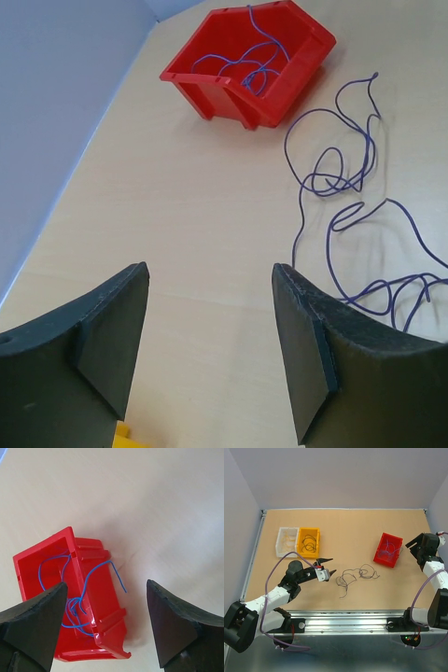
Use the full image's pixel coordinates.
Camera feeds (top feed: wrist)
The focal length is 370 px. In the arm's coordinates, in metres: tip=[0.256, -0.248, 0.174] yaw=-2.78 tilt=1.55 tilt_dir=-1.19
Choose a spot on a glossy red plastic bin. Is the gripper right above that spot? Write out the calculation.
Glossy red plastic bin: pixel (212, 93)
Going straight down, the gripper lands at: (341, 367)
Offset right in the picture ≈ -0.071 m
Offset up in the picture ≈ 0.308 m
Picture right, in the arm's axes = (cos(yaw), sin(yaw)) = (cos(-2.78), sin(-2.78)) = (-0.935, -0.354)
Picture up, in the arm's axes = (-sin(yaw), cos(yaw)) = (0.354, -0.935)
Move = offset right × picture right + offset up × picture up = -0.071 × (-0.935, -0.354) + 0.308 × (0.354, -0.935) = (0.175, -0.263) m
New position = tip + move = (0.256, -0.248) + (0.175, -0.263) = (0.431, -0.511) m
Distance to move = √(0.175² + (-0.263)²) = 0.316 m
Lined up (within 0.02 m)? 0.316 ≥ 0.02, so no
